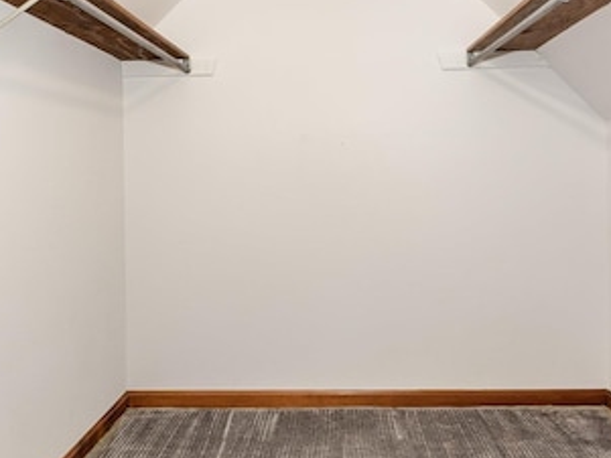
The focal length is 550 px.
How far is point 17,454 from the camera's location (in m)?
2.03

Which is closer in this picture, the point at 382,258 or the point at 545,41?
the point at 545,41

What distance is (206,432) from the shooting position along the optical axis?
2.73 m

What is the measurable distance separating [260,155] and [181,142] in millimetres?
430

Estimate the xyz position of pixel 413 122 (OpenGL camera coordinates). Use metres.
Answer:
(0.58, 0.58, -2.86)

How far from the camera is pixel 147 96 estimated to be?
2.91 m

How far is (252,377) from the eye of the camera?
301 cm

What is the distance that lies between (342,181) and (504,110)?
93 cm

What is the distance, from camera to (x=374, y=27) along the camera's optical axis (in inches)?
111

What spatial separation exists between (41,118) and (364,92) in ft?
5.10

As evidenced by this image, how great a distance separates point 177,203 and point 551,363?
217 cm

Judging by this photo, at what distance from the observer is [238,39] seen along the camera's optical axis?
9.39ft

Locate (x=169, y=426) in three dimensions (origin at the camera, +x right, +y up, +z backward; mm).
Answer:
(-666, -969, -2811)

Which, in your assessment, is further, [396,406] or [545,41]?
[396,406]

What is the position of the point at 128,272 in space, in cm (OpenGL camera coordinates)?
(-94, -22, -299)

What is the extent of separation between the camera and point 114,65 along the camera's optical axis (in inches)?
110

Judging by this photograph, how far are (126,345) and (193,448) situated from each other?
0.74 m

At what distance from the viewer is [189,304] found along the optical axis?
301 centimetres

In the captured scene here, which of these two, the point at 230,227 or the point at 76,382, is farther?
the point at 230,227

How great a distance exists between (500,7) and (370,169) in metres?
1.05

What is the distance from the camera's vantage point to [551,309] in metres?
2.89
